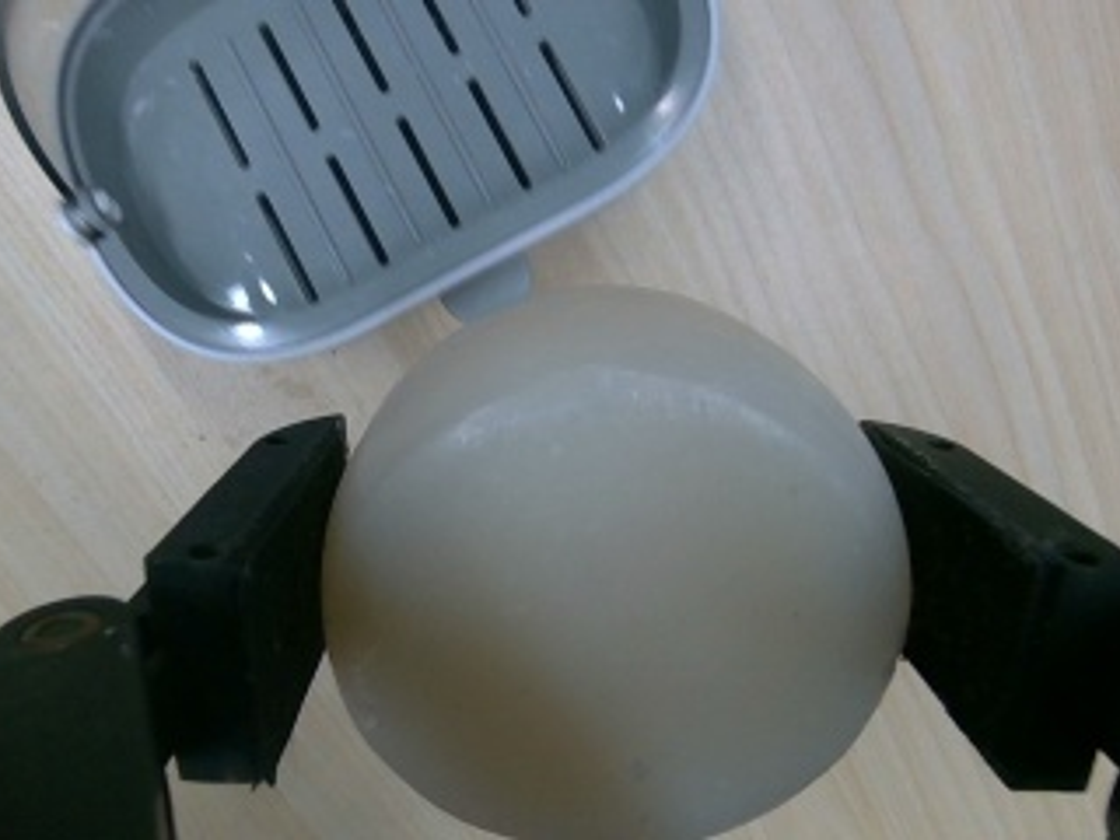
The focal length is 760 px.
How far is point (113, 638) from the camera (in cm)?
6.3
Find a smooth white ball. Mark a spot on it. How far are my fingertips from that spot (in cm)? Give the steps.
Where the fingertips would meet: at (590, 463), depth ≈ 11.2 cm
Smooth white ball: at (617, 593), depth ≈ 7.5 cm
Forward = object depth − fingertip depth = 7.5 − 11.2 = -3.7 cm
Right of the fingertips ≈ 0.0 cm
Down from the fingertips ≈ 1.1 cm
Distance = √(forward² + right² + down²) = √((-3.7)² + 0.0² + 1.1²) = 3.9 cm
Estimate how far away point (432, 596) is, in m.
0.077
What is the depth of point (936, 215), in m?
0.210
